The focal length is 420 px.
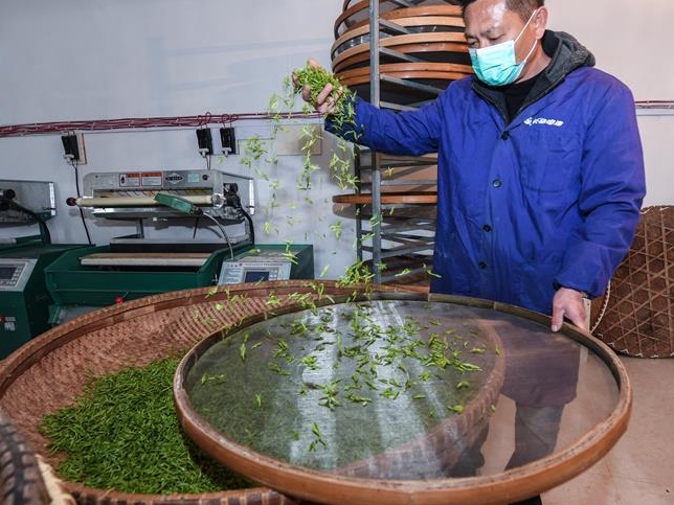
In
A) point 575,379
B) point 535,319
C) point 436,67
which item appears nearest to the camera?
point 575,379

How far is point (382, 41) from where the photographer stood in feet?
6.55

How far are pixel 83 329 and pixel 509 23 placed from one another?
5.56 feet

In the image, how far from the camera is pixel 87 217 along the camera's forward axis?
11.8ft

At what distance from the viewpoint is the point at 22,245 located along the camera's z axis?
3262 mm

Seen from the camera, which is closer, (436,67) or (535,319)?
(535,319)

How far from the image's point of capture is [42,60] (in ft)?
11.8

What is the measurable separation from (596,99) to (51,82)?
4.03 meters

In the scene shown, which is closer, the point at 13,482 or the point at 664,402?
the point at 13,482

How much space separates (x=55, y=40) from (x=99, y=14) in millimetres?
458

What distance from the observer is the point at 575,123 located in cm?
143

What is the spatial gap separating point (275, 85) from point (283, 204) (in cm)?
92

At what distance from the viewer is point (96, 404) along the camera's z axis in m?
1.09

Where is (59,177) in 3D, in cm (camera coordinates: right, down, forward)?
(-239, -64, 369)

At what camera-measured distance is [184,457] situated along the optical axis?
89 centimetres

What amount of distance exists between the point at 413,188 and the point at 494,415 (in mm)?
1653

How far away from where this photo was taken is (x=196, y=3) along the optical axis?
3.28m

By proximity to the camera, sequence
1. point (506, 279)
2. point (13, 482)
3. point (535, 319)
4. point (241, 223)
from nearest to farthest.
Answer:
point (13, 482) → point (535, 319) → point (506, 279) → point (241, 223)

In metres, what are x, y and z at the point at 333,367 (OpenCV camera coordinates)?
(-0.01, 0.26, 0.94)

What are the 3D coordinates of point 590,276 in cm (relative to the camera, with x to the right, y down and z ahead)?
(72, 7, 118)

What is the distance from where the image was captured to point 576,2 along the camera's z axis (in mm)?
2926

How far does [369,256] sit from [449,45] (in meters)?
1.60

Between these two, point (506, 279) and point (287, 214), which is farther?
point (287, 214)
